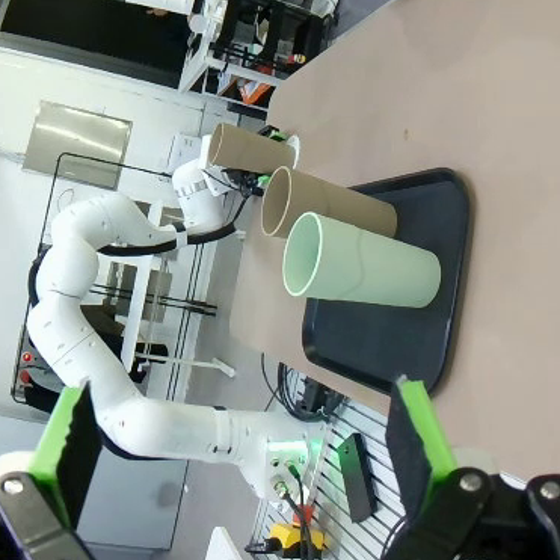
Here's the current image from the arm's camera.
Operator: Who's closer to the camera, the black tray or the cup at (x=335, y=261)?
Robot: cup
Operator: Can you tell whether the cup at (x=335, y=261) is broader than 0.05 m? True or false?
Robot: true
